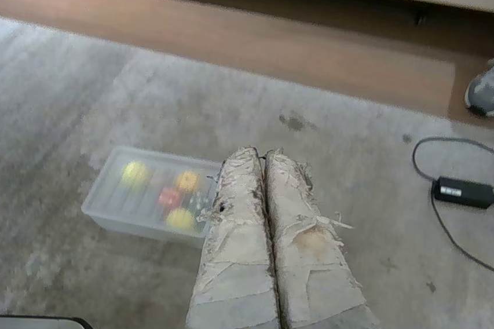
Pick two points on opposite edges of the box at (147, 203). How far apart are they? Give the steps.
True span ≈ 19.3 cm
Edges: (141, 236), (157, 152)
Span in pixels = √((157 − 141)² + (236 − 152)²) = 86 px
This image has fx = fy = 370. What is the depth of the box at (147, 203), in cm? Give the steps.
Distance = focal length × true span / span in pixels = 370 × 19.3 / 86 = 83.0 cm
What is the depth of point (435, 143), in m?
0.919
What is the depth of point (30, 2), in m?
1.393
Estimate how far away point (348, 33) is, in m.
1.195
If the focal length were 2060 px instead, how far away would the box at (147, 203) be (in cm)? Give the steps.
Distance = focal length × true span / span in pixels = 2060 × 19.3 / 86 = 462.3 cm
